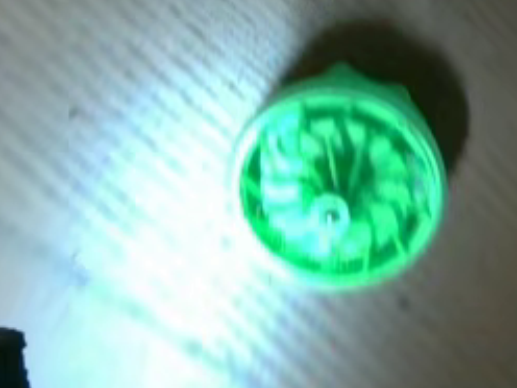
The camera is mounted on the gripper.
[INFO] object width the green ridged round toy @ (338,157): 5.0 centimetres.
[INFO] depth to the green ridged round toy @ (338,157): 15.8 centimetres.
